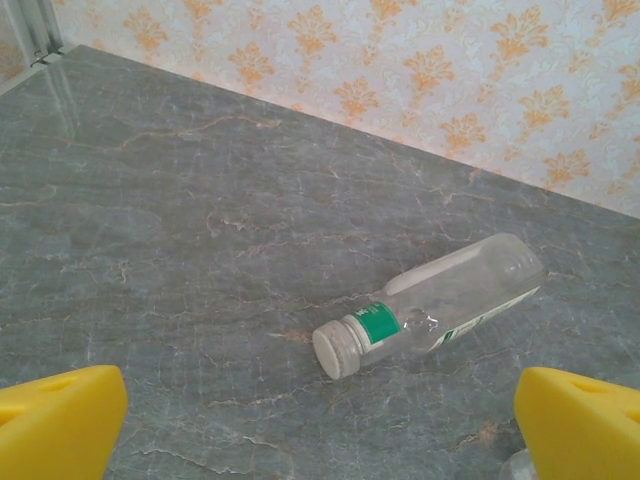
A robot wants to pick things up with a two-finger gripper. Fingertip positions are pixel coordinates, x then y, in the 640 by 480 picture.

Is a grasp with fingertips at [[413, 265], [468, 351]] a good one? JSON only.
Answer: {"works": true}

